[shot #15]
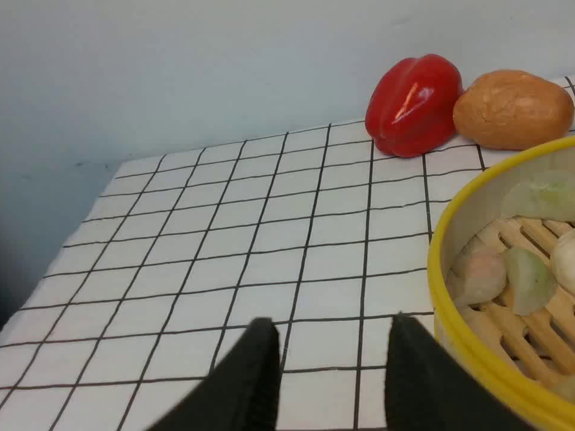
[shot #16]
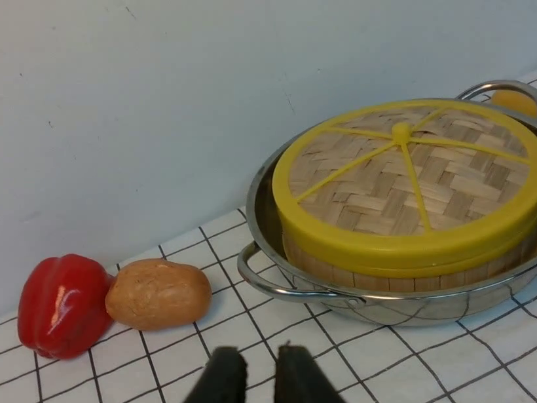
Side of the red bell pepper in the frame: left.
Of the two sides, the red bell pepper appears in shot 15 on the right.
